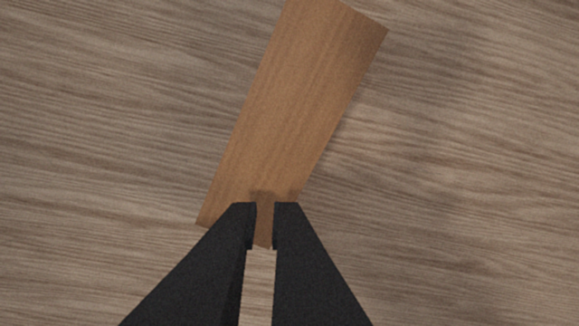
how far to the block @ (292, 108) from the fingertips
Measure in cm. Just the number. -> 3.8
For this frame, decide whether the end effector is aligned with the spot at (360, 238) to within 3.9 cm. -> No
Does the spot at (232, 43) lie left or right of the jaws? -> left
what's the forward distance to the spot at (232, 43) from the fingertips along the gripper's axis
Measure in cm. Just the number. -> 4.7
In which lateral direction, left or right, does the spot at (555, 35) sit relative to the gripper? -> right
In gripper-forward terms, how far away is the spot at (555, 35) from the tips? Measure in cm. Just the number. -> 5.4
